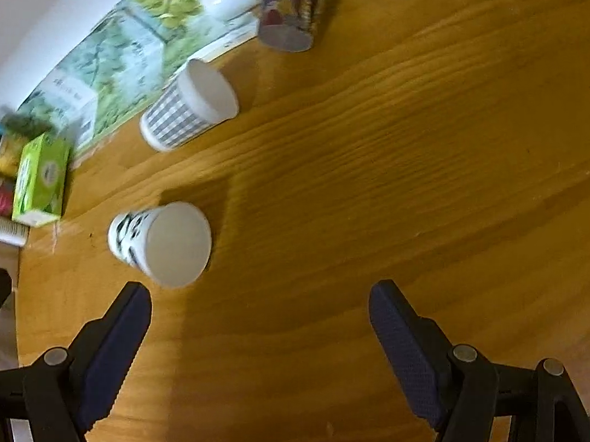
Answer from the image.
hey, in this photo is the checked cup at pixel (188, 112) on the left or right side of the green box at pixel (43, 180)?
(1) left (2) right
2
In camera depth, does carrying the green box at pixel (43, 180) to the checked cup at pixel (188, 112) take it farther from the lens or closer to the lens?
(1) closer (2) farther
1
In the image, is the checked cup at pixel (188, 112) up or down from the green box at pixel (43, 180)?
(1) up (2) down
1
